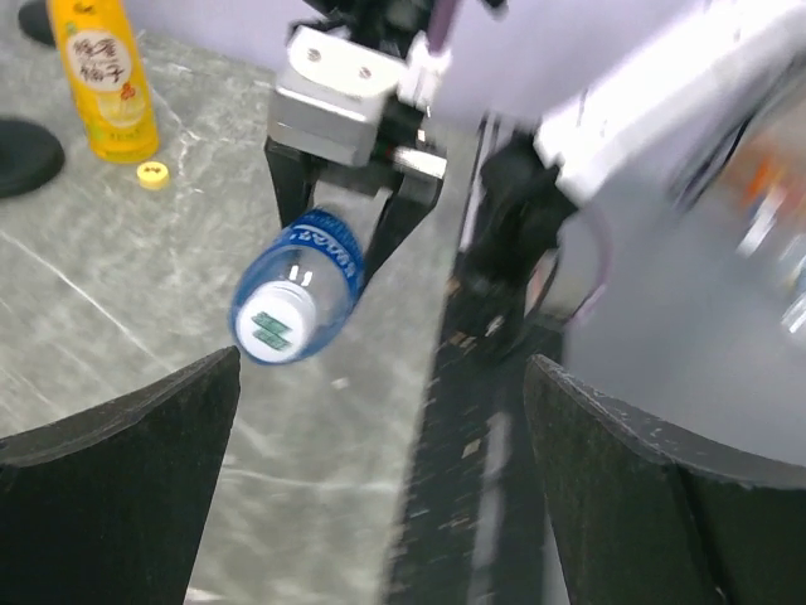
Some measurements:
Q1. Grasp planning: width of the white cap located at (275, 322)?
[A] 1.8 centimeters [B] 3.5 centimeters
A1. B

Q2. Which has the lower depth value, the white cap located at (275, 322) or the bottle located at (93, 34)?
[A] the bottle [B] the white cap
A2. B

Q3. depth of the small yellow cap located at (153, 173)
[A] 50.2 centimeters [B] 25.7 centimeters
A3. A

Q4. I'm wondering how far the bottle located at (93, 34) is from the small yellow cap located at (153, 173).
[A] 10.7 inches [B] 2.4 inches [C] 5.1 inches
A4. C

